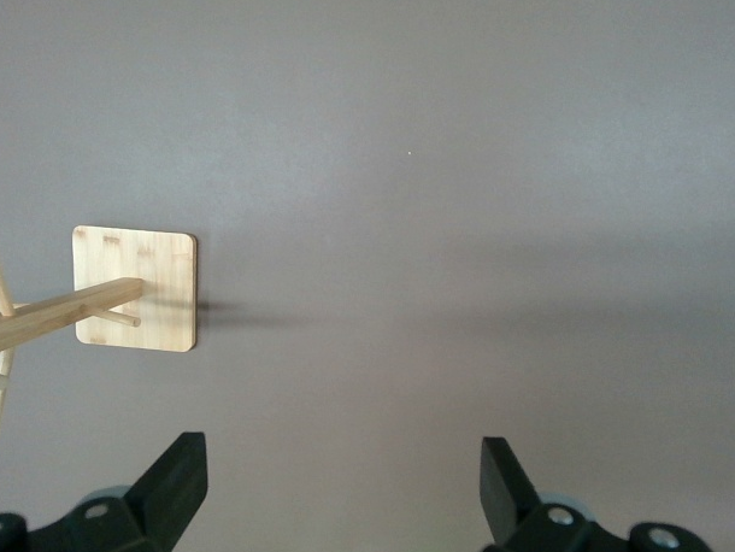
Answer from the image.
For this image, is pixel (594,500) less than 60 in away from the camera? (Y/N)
Y
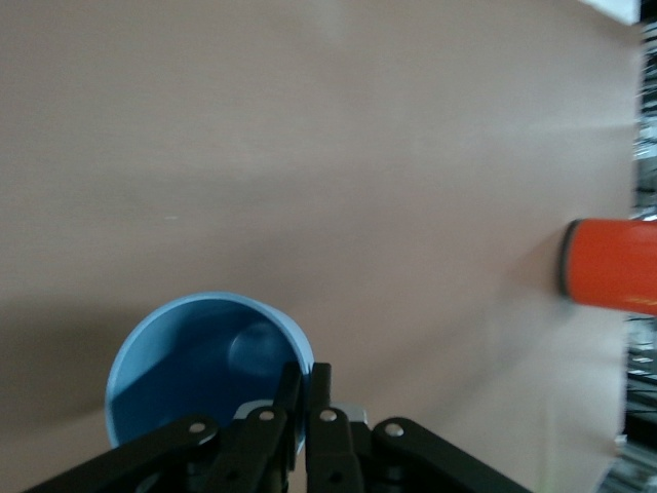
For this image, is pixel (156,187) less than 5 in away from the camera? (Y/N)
N
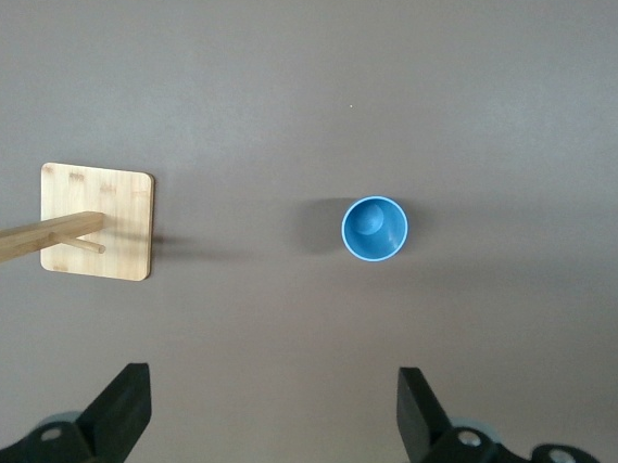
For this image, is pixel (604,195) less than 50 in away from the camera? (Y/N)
Y
